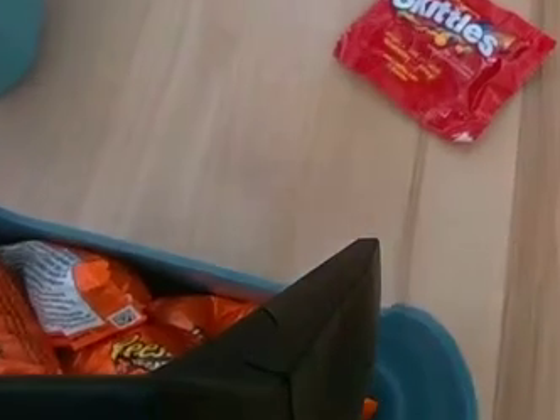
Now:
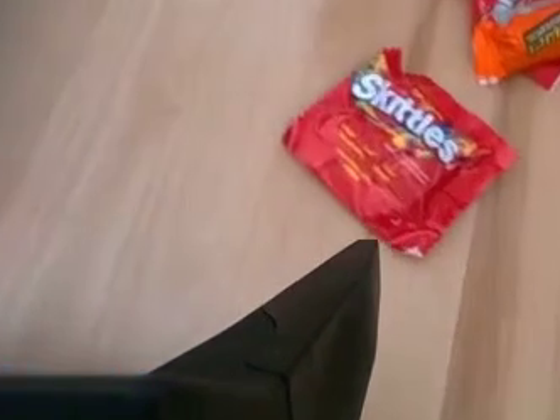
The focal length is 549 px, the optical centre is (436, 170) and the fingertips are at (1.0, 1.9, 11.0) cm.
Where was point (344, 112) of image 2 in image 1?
[388, 21]
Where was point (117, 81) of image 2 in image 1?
[184, 22]
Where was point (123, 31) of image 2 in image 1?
out of view
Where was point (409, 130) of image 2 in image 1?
[448, 29]
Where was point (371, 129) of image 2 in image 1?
[414, 33]
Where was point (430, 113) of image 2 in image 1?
[468, 13]
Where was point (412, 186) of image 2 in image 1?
[457, 80]
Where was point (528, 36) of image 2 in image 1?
out of view
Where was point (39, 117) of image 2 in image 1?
[124, 57]
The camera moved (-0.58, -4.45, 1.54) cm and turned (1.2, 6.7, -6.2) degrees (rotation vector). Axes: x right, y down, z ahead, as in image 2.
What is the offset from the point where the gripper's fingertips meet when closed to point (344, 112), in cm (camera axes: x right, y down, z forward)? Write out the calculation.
Match in image 1: (388, 21)
Lens distortion: small
Corrected for the turn = (388, 21) rotated by (-1.2, -6.7, 6.2) degrees = (339, 23)
Disparity in y = 23 - 112 = -89 px
Pixels from centre = 23 - 170 = -147 px
Depth = (focal length × move down - pixels from centre × move ahead) / disparity = (549 × (-4.45) - (-147) × 1.54) / (-89) = (-2443.05 - (-226.38)) / (-89) = -2216.67 / (-89) = 24.9 cm
Right of the camera = (x - centre x) × depth / focal length = (344 - 436) × 24.9 / 549 = -4.2 cm
Down from the camera = (y - centre y) × depth / focal length = (112 - 170) × 24.9 / 549 = -2.6 cm
From the fingertips = (right, down, depth) - fingertips = (-4.2, -2.6, 24.9) - (1.0, 1.9, 11.0) = (-5.2, -4.5, 13.9) cm
Is that point where the fingertips would close? no
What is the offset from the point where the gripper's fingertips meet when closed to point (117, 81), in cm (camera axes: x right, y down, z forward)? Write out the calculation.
Match in image 1: (184, 22)
Lens distortion: small
Corrected for the turn = (184, 22) rotated by (-1.2, -6.7, 6.2) degrees = (122, -6)
Disparity in y = -6 - 81 = -87 px
Pixels from centre = -6 - 170 = -176 px
Depth = (focal length × move down - pixels from centre × move ahead) / disparity = (549 × (-4.45) - (-176) × 1.54) / (-87) = (-2443.05 - (-271.04)) / (-87) = -2172.01 / (-87) = 25.0 cm
Right of the camera = (x - centre x) × depth / focal length = (117 - 436) × 25.0 / 549 = -14.5 cm
Down from the camera = (y - centre y) × depth / focal length = (81 - 170) × 25.0 / 549 = -4.1 cm
From the fingertips = (right, down, depth) - fingertips = (-14.5, -4.1, 25.0) - (1.0, 1.9, 11.0) = (-15.5, -6.0, 14.0) cm
Is that point where the fingertips would close? no
